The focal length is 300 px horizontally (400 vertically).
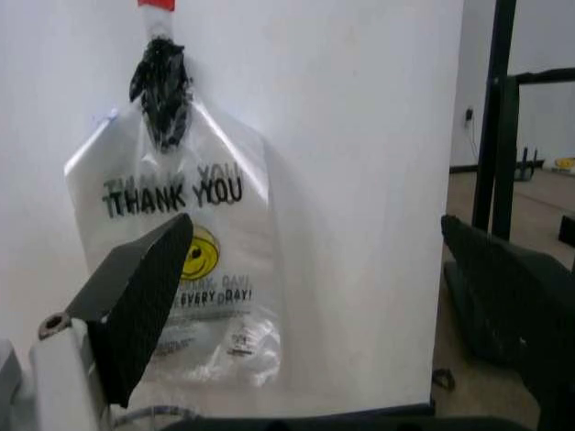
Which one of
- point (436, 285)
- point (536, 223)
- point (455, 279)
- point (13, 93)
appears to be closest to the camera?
point (13, 93)

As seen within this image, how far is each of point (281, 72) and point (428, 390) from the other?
1.962ft

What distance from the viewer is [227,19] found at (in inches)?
18.84

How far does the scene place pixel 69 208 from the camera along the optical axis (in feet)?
1.703

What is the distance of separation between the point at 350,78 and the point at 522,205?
204.7cm

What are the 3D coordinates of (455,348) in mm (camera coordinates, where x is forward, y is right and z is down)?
(877, 499, 297)

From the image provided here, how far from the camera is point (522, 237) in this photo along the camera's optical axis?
5.126 ft

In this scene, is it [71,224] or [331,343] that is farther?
[331,343]

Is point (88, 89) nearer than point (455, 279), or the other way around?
point (88, 89)

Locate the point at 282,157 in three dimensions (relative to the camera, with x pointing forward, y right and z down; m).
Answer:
(0.531, -0.008, -0.078)

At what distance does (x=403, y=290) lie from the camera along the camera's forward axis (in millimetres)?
604

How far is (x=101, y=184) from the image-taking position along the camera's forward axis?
1.569 feet

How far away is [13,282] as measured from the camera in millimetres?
538

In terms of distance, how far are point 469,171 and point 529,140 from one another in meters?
0.482

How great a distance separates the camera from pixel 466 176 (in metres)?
2.576

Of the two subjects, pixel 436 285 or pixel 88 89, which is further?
pixel 436 285

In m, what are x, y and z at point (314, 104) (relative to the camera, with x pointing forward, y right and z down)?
(0.517, 0.046, -0.145)

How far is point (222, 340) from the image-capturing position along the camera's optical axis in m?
0.525

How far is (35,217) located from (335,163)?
1.773 feet

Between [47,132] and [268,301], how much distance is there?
0.428 meters

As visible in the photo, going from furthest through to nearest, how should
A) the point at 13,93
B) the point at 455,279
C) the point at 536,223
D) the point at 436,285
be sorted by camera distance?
the point at 536,223
the point at 455,279
the point at 436,285
the point at 13,93

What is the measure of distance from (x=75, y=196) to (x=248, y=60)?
1.065 feet

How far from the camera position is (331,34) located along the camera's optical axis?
496mm
